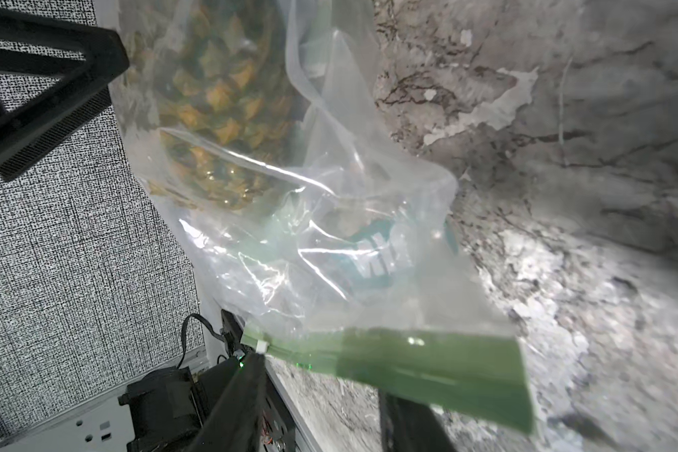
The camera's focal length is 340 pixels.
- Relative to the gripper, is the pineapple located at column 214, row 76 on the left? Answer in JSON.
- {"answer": true}
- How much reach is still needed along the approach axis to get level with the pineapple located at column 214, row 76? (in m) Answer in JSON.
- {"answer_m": 0.084}
